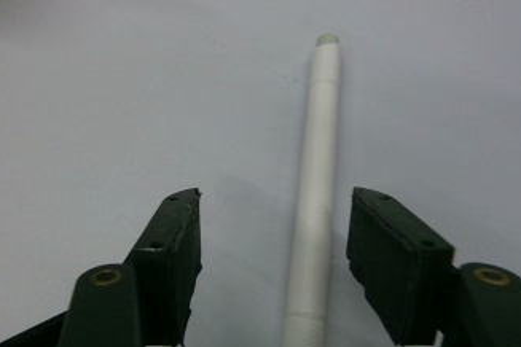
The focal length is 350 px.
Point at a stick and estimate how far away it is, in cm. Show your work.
Location: (316, 207)
Opposite edges: (297, 207), (332, 210)
Size in pixels = √((332 − 297)² + (210 − 207)²) = 35 px
True size ≈ 1.2 cm
Depth = focal length × true size ÷ size in pixels = 350 × 1.2 ÷ 35 = 12.0 cm
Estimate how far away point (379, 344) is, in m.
0.110
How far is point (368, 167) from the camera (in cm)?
13.5
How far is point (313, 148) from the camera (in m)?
0.133
